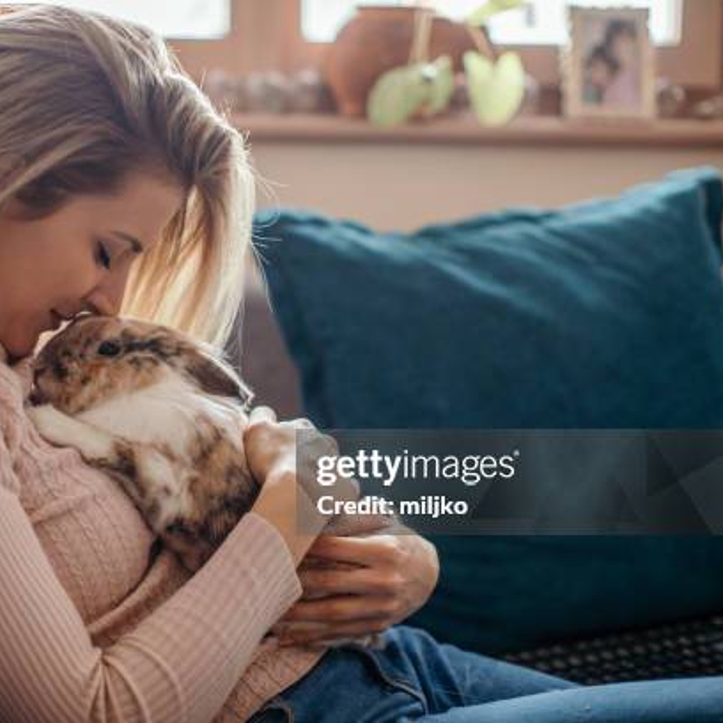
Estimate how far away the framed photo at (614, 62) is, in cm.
230.3
